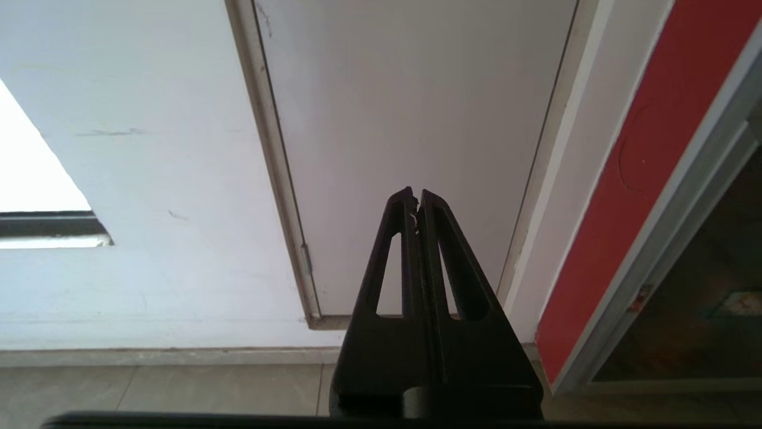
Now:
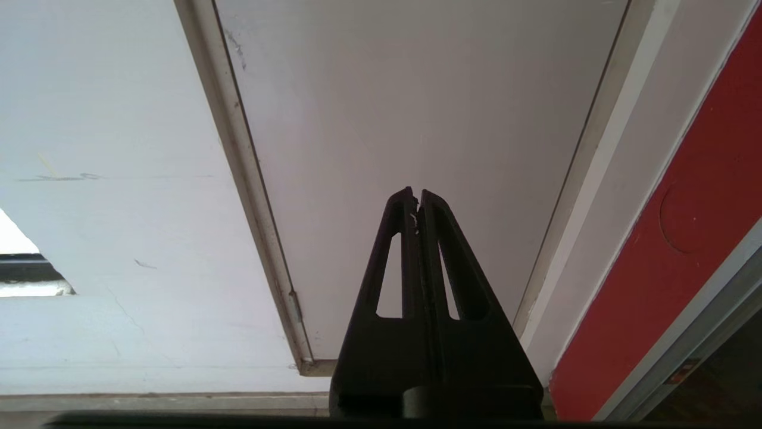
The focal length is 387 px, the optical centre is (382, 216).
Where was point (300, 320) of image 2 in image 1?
[310, 273]
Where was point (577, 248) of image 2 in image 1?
[552, 200]
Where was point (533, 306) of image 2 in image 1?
[517, 259]
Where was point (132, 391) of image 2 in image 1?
[155, 346]
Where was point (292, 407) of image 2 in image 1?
[301, 361]
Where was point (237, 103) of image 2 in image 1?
[263, 68]
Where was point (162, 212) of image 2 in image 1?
[196, 165]
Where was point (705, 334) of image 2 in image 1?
[654, 260]
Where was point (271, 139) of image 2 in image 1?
[290, 99]
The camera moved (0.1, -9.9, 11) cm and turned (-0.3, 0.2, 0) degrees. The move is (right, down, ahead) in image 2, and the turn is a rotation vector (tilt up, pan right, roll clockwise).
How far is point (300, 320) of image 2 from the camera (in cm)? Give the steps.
In image 1: (310, 273)
Lens distortion: small
Corrected for the turn = (310, 273) rotated by (0.3, -0.2, 0) degrees = (309, 271)
Disparity in y = 271 - 320 = -49 px
Pixels from centre = 271 - 216 = 55 px
Depth = (focal length × move down - pixels from centre × move ahead) / disparity = (387 × (-9.9) - 55 × 11) / (-49) = (-3831.3 - 605) / (-49) = -4436.3 / (-49) = 90.5 cm
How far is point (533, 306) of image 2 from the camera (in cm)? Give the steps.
In image 1: (517, 259)
Lens distortion: small
Corrected for the turn = (517, 259) rotated by (0.3, -0.2, 0) degrees = (515, 257)
Disparity in y = 257 - 306 = -49 px
Pixels from centre = 257 - 216 = 41 px
Depth = (focal length × move down - pixels from centre × move ahead) / disparity = (387 × (-9.9) - 41 × 11) / (-49) = (-3831.3 - 451) / (-49) = -4282.3 / (-49) = 87.4 cm
